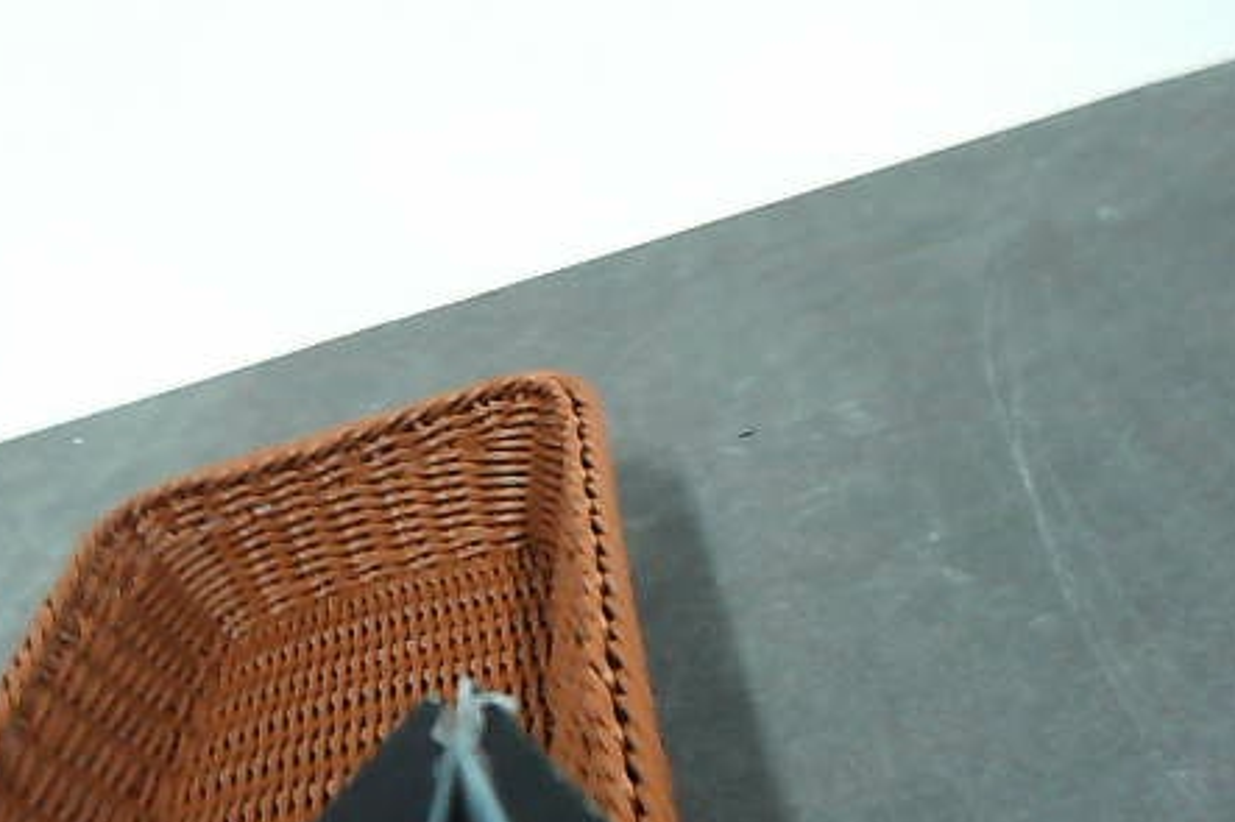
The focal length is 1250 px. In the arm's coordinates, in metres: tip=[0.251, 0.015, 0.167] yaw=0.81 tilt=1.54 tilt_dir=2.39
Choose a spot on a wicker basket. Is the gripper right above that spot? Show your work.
Wicker basket: pixel (255, 614)
Spot straight below the gripper: below the picture
Error right in the picture ≈ -0.123 m
Error up in the picture ≈ 0.303 m
Picture right, in the arm's axes = (cos(yaw), sin(yaw)) = (cos(0.81), sin(0.81)) = (0.689, 0.724)
Picture up, in the arm's axes = (-sin(yaw), cos(yaw)) = (-0.724, 0.689)
Move = error right × picture right + error up × picture up = -0.123 × (0.689, 0.724) + 0.303 × (-0.724, 0.689) = (-0.304, 0.120) m
Target = tip + move = (0.251, 0.015) + (-0.304, 0.120) = (-0.053, 0.135) m
Distance to move = √((-0.304)² + 0.120²) = 0.327 m
Lined up (within 0.02 m)? 0.327 ≥ 0.02, so no
